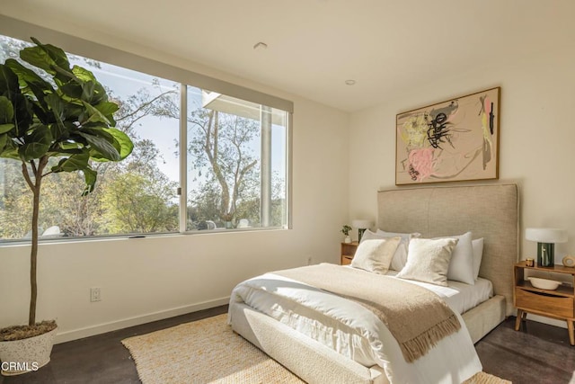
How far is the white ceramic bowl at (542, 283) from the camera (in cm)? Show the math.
Endpoints: (527, 278), (562, 284)
Actual span ≈ 30.5 cm
Span in pixels = √((562 - 527)² + (284 - 278)²) = 36 px
Focal length ≈ 290 px
Depth = focal length · actual span / span in pixels = 290 · 30.5 / 36 = 245.7 cm
